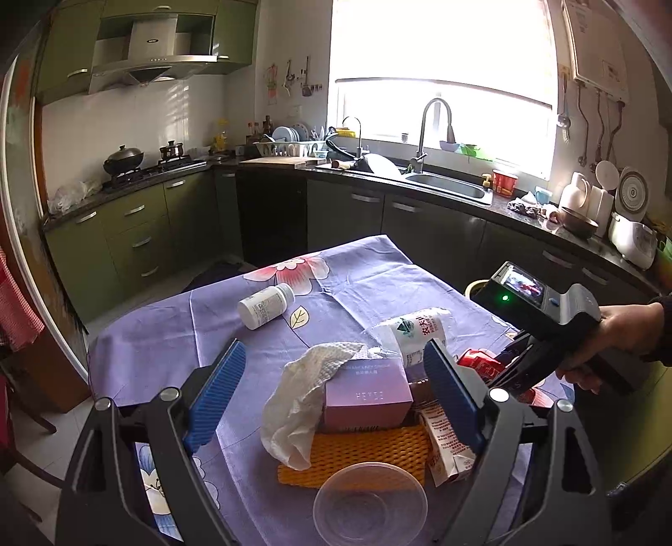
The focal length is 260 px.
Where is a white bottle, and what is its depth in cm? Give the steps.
Pixel: (267, 304)
Opposite edges: (241, 318), (293, 291)
Apparent size = sqrt((293 - 241)^2 + (318 - 291)^2) = 59 px
Actual size: about 9.1 cm
Distance from the camera = focal length * actual size / apparent size = 260 * 9.1 / 59 = 40.1 cm
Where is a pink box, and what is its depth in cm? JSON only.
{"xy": [367, 393], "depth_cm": 21.0}
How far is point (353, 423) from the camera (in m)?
0.215
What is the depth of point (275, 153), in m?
1.509
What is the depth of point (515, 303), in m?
0.182
